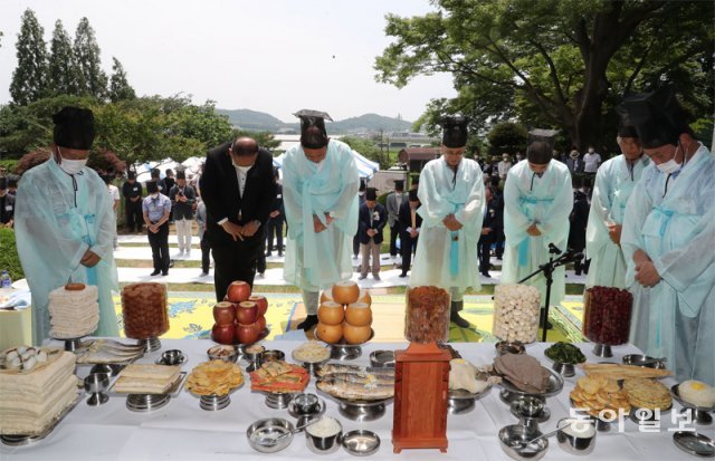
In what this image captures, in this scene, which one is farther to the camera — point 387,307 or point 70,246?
point 387,307

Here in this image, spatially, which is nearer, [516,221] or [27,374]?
[27,374]

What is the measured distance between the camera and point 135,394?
2.23 m

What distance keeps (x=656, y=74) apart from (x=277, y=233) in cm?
2068

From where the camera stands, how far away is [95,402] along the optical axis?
2.23 m

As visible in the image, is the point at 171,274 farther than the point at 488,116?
No

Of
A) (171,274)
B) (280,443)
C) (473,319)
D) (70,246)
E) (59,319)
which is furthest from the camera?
(171,274)

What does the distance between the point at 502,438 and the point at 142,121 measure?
823 inches

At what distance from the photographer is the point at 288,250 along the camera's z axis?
5367 mm

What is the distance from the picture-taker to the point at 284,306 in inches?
271

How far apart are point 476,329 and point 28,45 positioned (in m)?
58.3

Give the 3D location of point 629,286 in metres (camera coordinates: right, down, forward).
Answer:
(1.99, 0.41, 3.54)

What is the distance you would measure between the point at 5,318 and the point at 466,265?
180 inches

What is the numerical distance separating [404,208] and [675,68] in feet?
67.6

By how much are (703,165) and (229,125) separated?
4879 centimetres

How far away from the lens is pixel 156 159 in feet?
68.8

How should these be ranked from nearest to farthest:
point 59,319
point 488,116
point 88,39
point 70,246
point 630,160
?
point 59,319 < point 70,246 < point 630,160 < point 488,116 < point 88,39

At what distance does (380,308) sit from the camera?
21.4ft

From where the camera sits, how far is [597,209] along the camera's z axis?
537cm

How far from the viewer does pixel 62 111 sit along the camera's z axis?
144 inches

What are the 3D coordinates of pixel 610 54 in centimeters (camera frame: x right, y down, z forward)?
(1001, -699, 1911)

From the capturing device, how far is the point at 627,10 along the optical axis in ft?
59.9

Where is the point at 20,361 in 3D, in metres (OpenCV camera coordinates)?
(-1.43, 0.56, 2.05)
